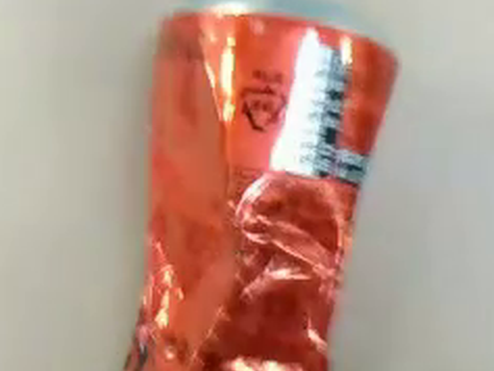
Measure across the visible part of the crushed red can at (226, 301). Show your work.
Real span ≈ 3.9 cm
Edges: (142, 289), (329, 317)
Span in pixels = √((329 - 142)² + (317 - 289)²) = 189 px
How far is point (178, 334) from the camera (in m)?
0.143
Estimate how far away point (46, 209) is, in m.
0.187
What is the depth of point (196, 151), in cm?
13.6
